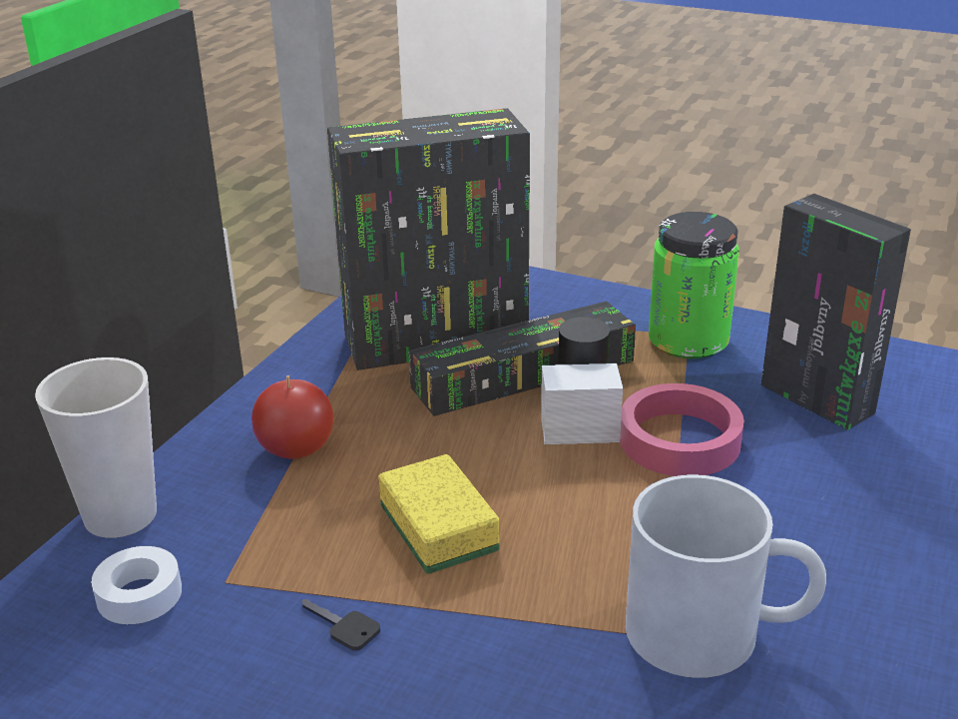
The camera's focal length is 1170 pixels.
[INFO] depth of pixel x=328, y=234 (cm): 289.4
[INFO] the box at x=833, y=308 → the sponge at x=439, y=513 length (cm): 35.5
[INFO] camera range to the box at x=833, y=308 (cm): 92.3
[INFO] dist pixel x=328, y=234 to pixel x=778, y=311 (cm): 203.9
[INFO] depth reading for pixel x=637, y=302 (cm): 114.7
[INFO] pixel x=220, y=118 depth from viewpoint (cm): 413.6
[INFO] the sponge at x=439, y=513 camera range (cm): 82.3
